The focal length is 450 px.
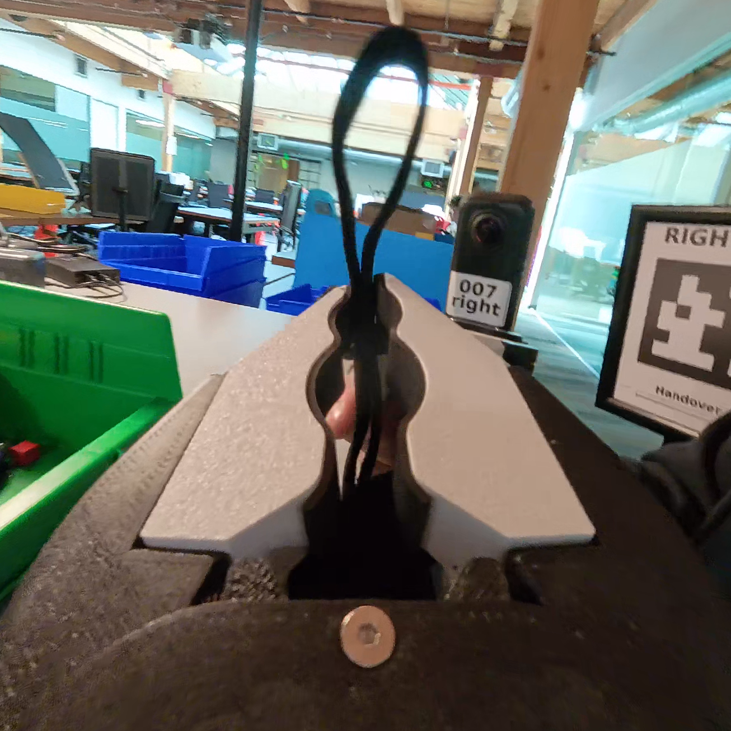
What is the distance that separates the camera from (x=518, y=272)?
0.270 m

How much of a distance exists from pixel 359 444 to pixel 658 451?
0.327 meters

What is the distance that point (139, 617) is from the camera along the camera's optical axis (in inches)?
2.31

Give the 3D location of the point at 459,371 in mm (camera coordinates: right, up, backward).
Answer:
(20, -1, -95)

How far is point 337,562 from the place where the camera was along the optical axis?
9.14 inches

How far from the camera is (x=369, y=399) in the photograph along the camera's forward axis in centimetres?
14.3

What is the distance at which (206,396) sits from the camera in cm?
9.1

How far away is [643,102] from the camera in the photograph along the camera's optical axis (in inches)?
162.95

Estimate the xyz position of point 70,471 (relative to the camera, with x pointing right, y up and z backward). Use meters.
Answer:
(-0.131, -0.046, -0.206)

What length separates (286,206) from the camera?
2946mm

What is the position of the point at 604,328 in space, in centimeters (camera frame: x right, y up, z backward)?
(233.1, 39.0, -436.2)

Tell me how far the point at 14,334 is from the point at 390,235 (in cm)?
70.5

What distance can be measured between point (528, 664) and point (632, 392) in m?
0.724

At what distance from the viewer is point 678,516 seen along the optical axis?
30.8 centimetres

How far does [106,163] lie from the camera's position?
1882 mm
